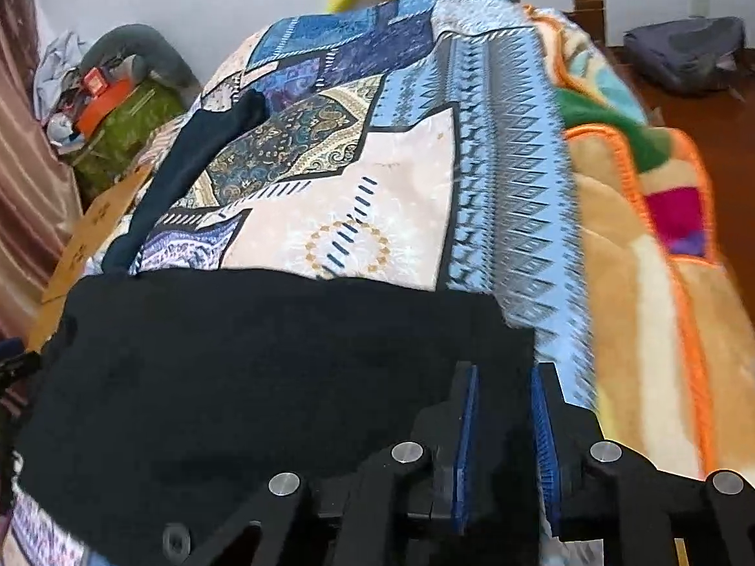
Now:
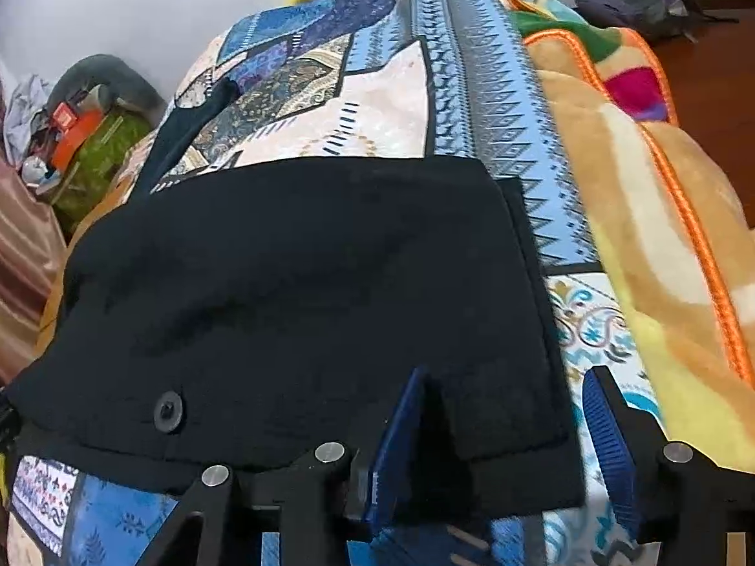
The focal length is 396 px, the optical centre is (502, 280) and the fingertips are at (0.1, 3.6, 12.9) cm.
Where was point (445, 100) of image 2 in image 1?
[470, 194]
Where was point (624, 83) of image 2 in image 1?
[666, 203]
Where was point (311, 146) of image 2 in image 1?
[320, 236]
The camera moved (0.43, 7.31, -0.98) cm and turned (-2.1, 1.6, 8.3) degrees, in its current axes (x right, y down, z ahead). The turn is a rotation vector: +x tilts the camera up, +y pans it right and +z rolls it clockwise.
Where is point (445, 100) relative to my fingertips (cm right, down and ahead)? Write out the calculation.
In image 1: (470, 194)
Lens distortion: too large to triangulate
Estimated depth: about 28.3 cm
Right of the camera: about -4.4 cm
Down from the camera: about -14.0 cm
Offset = (right, down, depth) - fingertips = (-4.4, -14.0, 28.3) - (0.1, 3.6, 12.9) = (-4.5, -17.6, 15.4) cm
Is that point where the fingertips would close? no
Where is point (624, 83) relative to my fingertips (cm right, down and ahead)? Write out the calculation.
In image 1: (666, 203)
Lens distortion: too large to triangulate
Estimated depth: about 26.8 cm
Right of the camera: about 9.4 cm
Down from the camera: about -15.2 cm
Offset = (right, down, depth) - fingertips = (9.4, -15.2, 26.8) - (0.1, 3.6, 12.9) = (9.3, -18.8, 13.9) cm
Is that point where the fingertips would close? no
